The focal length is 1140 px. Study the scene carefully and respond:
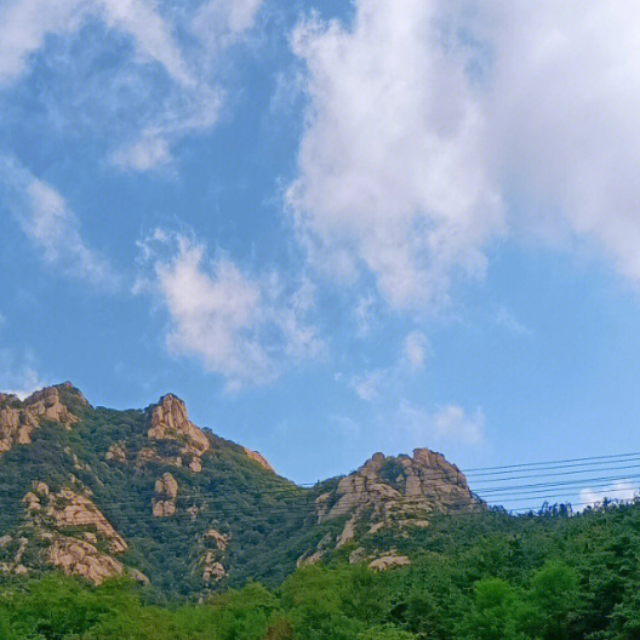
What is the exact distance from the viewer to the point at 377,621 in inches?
2104

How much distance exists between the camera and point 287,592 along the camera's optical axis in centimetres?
6578

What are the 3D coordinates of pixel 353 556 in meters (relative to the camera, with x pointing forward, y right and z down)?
(78.90, 2.36, 16.61)

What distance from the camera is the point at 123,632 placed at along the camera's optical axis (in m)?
52.9

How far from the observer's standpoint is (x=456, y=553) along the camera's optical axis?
64.0 metres

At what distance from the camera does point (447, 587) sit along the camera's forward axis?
2017 inches

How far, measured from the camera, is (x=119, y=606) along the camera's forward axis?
2399 inches

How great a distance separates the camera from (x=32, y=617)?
60969mm

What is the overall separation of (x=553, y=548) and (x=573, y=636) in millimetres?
11796

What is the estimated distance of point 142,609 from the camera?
63562mm

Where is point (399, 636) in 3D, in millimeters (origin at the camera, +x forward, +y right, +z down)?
(45353, 3236, 12813)

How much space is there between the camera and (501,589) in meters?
48.4

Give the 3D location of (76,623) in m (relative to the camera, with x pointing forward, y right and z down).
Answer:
(59.62, -13.16, 16.48)
